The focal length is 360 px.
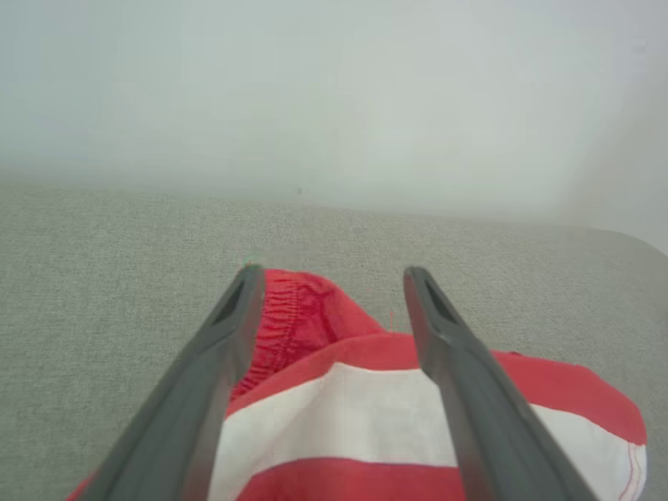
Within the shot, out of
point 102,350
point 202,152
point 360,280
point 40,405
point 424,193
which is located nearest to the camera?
point 40,405

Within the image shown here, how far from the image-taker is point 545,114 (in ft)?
1.665

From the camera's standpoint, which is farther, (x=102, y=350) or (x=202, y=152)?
(x=202, y=152)

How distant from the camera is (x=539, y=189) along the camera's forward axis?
2.017 ft

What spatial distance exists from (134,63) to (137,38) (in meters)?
0.024

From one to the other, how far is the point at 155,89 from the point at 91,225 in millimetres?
205

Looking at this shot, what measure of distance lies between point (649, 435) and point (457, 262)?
179 millimetres

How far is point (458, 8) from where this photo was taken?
0.381 meters

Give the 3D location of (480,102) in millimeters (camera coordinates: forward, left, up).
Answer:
(468, -193, 195)

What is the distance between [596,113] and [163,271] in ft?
2.066

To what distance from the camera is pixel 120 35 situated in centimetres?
32.0

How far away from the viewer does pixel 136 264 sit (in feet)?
0.685

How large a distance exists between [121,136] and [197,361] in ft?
1.324

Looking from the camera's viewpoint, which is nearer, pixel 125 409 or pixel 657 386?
pixel 125 409

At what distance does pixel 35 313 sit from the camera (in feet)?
0.549

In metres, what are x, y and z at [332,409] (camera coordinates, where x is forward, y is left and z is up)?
(0.138, 0.000, -0.064)

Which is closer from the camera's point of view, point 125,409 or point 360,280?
point 125,409

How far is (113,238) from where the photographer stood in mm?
221

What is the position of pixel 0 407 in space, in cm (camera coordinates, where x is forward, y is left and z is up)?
(13.3, 14.1, -6.6)

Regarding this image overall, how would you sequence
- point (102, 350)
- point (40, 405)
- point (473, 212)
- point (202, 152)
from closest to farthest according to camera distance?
1. point (40, 405)
2. point (102, 350)
3. point (202, 152)
4. point (473, 212)

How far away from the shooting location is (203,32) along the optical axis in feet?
1.107

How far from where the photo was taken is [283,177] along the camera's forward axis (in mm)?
470

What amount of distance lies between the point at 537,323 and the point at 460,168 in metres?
0.319
